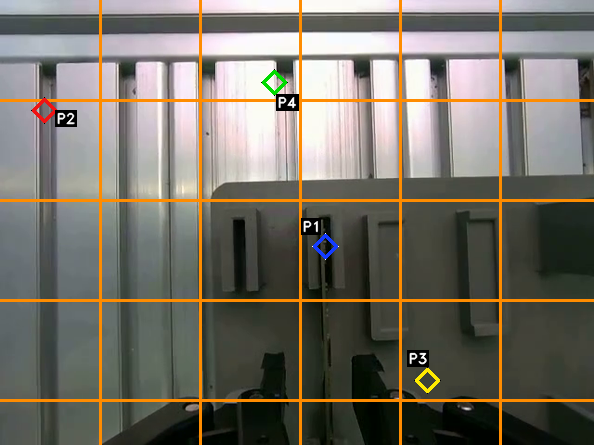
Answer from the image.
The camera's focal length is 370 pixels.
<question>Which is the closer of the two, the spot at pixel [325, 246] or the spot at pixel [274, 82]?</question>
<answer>spot at pixel [325, 246]</answer>
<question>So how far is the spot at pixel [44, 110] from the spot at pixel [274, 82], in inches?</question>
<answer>4.7</answer>
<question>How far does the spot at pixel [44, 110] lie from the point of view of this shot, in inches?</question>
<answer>7.3</answer>
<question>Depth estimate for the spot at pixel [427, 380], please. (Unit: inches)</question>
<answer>6.9</answer>
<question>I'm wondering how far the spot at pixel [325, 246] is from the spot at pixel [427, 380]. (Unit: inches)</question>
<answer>3.4</answer>
